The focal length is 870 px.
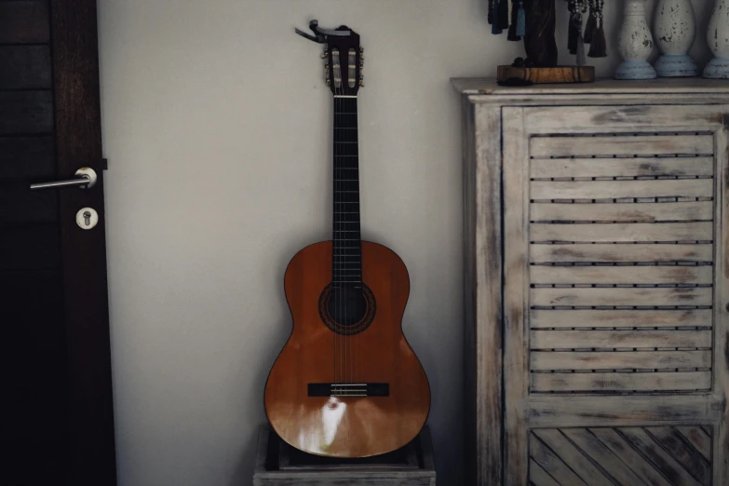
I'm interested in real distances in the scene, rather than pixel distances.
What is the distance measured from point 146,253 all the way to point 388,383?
2.97ft

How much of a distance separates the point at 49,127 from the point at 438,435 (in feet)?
5.23

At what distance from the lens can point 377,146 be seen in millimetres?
2816

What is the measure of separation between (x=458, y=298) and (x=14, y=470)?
1.51 m

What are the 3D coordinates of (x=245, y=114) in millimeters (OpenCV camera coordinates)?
(-382, -411, 2807)

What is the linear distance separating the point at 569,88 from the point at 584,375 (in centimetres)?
80

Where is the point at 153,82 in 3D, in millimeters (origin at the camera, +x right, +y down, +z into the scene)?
(-675, -513, 2795)

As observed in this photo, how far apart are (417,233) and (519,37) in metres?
0.70

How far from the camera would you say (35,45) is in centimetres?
258

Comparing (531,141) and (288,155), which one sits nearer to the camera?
(531,141)

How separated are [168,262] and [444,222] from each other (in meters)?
0.92

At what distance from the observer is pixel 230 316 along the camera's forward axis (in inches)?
114

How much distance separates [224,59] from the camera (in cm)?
279

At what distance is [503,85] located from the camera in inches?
95.3

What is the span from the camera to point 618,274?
95.3 inches

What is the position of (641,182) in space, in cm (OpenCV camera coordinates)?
(76, -17, 238)

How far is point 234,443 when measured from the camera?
296 cm

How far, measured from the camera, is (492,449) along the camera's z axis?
8.24 feet

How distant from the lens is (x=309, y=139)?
2812 mm

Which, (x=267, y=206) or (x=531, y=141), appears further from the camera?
(x=267, y=206)

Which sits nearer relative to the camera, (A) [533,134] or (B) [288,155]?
(A) [533,134]
